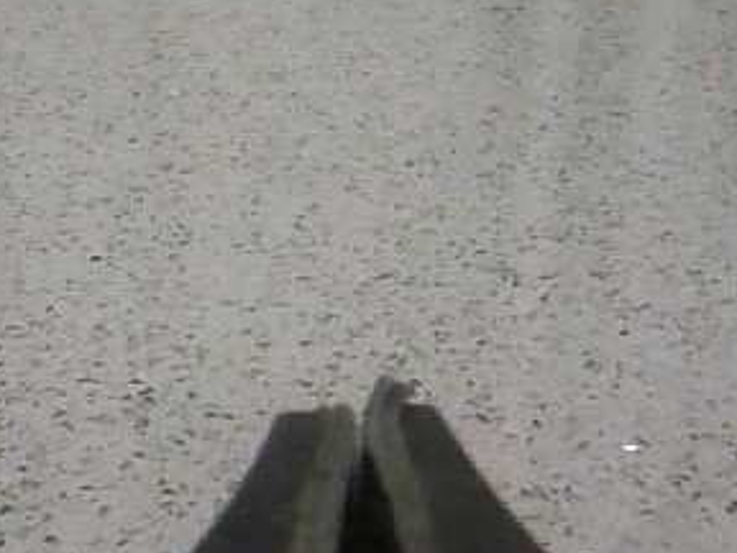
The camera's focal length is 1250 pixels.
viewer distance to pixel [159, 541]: 21.2 centimetres
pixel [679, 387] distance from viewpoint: 24.7 centimetres
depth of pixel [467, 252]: 29.2 centimetres
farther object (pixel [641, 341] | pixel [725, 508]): Pixel [641, 341]
